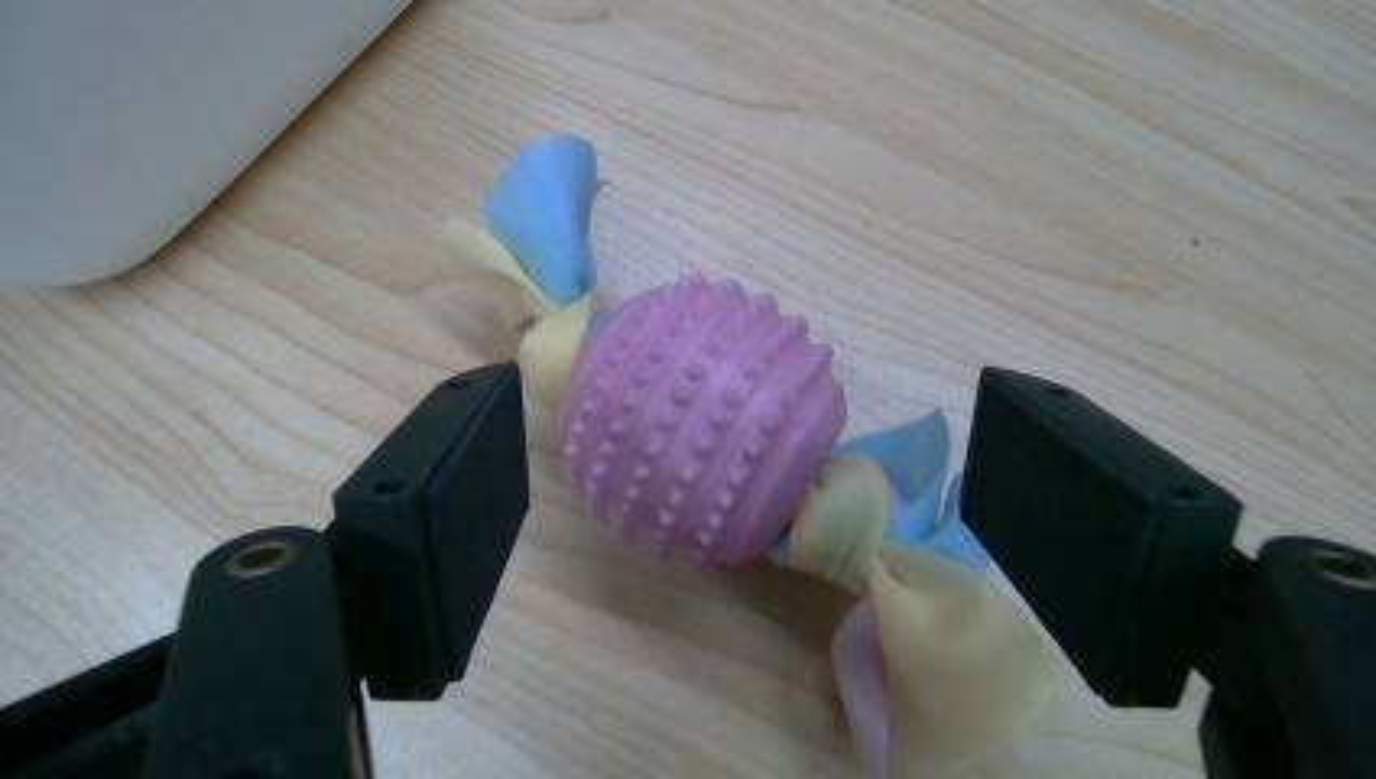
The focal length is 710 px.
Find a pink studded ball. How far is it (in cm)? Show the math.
Location: (705, 400)
Edge pixels: (579, 358), (817, 477)
Size in the image = √((817 - 579)² + (477 - 358)²) = 266 px
Actual size ≈ 4.9 cm
Depth = focal length · actual size / size in the image = 710 · 4.9 / 266 = 13.1 cm
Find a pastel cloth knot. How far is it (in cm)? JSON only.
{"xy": [949, 667], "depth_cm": 12.4}
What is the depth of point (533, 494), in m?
0.166
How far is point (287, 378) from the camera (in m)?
0.173
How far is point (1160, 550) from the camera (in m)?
0.069
